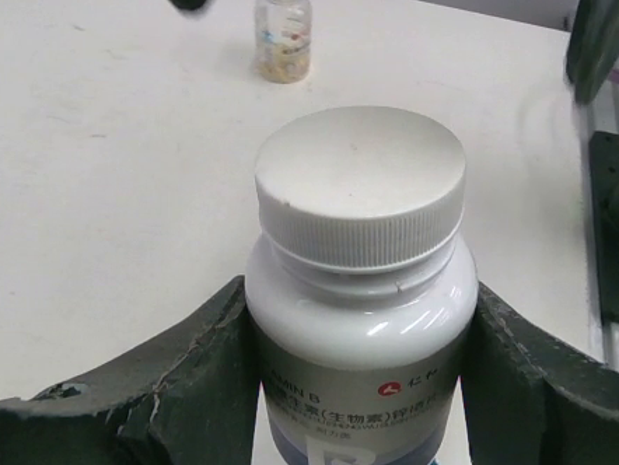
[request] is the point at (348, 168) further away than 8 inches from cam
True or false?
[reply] False.
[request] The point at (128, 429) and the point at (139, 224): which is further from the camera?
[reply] point at (139, 224)
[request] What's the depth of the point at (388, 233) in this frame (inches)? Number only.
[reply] 3.5
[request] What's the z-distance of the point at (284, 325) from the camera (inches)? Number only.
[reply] 4.1
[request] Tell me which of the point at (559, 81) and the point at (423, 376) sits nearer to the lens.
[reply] point at (423, 376)
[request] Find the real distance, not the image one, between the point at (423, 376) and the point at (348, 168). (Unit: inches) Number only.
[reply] 1.7
